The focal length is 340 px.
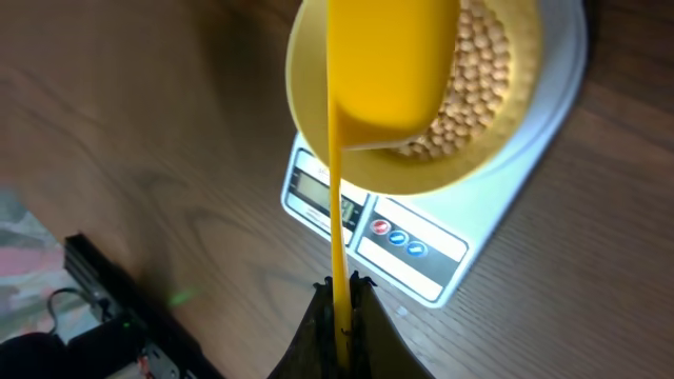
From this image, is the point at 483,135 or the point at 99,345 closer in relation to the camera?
the point at 483,135

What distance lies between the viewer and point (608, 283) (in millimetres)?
196

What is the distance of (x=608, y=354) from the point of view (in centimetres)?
20.1

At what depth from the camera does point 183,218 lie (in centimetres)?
39.1

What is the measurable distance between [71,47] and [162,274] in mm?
331

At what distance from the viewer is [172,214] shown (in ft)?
1.32

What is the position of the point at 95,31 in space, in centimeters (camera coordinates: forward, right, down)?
(42.2, -29.7, -19.6)

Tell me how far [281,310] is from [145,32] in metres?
0.33

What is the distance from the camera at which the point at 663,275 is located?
18.2 cm

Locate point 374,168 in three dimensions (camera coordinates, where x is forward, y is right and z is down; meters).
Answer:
(0.187, 0.022, -0.010)

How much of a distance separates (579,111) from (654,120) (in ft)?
0.11

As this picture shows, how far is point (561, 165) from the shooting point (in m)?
0.20

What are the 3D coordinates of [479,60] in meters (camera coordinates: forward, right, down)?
(0.172, 0.074, -0.064)

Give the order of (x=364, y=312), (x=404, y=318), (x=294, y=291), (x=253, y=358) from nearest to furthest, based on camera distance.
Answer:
1. (x=364, y=312)
2. (x=404, y=318)
3. (x=294, y=291)
4. (x=253, y=358)

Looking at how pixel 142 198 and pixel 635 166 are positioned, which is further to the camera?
pixel 142 198

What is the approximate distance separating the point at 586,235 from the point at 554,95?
0.290 ft

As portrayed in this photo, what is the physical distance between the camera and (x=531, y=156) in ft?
0.61

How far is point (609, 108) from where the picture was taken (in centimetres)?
18.3

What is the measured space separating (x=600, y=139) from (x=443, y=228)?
0.10 metres

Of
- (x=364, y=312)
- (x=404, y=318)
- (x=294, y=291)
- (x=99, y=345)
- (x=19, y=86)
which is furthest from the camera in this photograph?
(x=19, y=86)

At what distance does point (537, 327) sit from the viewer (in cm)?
21.8

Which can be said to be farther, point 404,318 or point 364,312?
point 404,318

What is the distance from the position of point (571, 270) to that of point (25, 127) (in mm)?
784
